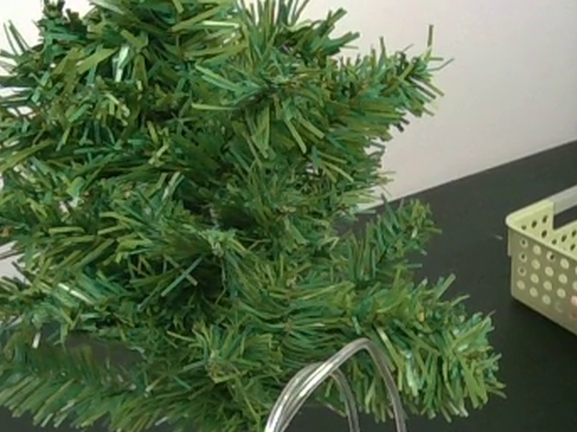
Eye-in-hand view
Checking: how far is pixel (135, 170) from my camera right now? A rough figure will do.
It's 27 cm away.
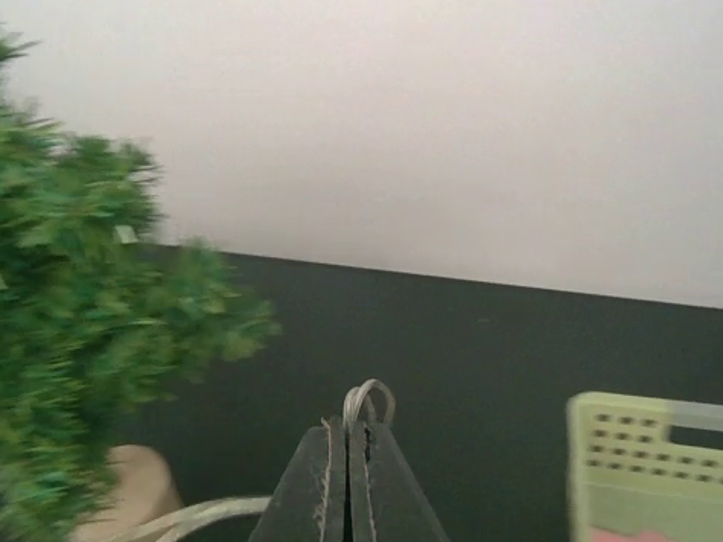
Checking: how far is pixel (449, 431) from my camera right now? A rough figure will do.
It's 52 cm away.
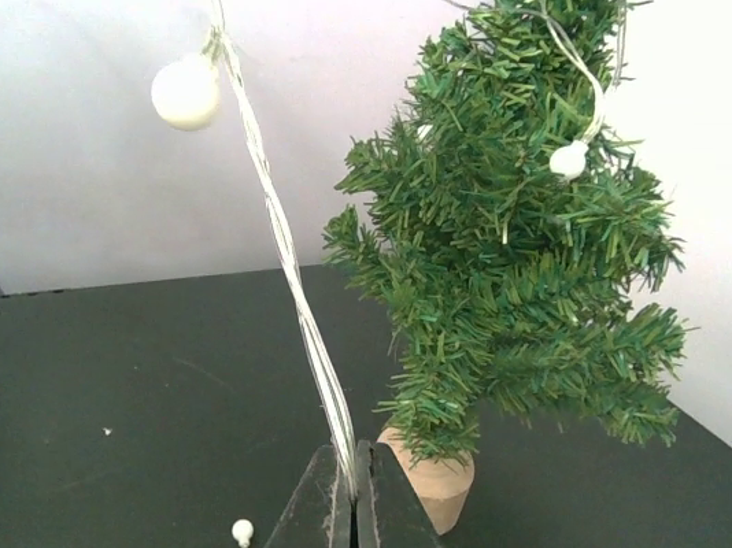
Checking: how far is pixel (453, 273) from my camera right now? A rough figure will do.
It's 30 cm away.
